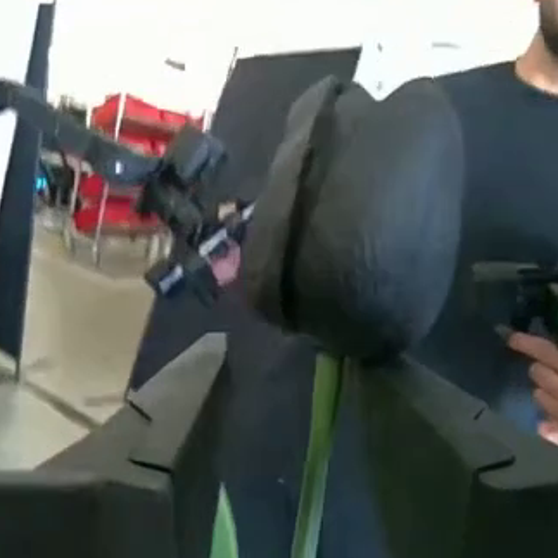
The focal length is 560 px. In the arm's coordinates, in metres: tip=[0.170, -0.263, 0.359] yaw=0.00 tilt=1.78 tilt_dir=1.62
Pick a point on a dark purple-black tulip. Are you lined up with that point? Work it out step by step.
Dark purple-black tulip: at (353, 225)
Where the gripper would land if it went straight down: (295, 363)
Offset right in the picture ~ 0.003 m
Offset up in the picture ~ -0.009 m (as if seen from straight overhead; perspective puts the point's pixel above the landing spot)
Picture right, in the arm's axes = (cos(yaw), sin(yaw)) = (cos(0.00), sin(0.00)) = (1.000, 0.000)
Picture up, in the arm's axes = (-sin(yaw), cos(yaw)) = (0.000, 1.000)
Move = offset right * picture right + offset up * picture up = 0.003 * (1.000, 0.000) + (-0.009) * (0.000, 1.000) = (0.003, -0.009) m
Goal = tip + move = (0.170, -0.263) + (0.003, -0.009) = (0.173, -0.272) m
Distance to move = sqrt(0.003**2 + (-0.009)**2) = 0.009 m
Lined up (within 0.02 m)? 0.009 < 0.02, so yes
